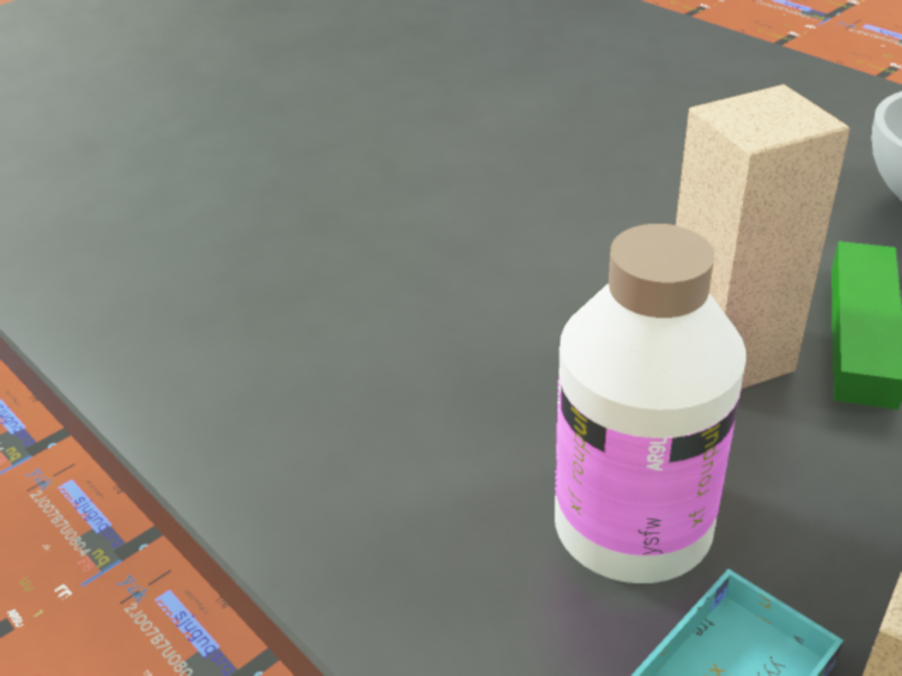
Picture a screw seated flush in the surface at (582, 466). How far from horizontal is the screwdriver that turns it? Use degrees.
0
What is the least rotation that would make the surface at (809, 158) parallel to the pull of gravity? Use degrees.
0
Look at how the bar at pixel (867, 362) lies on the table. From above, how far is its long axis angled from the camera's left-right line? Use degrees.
75
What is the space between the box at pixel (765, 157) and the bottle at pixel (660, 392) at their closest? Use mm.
45
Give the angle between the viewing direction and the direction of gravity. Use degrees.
51
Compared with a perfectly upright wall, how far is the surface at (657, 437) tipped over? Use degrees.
1
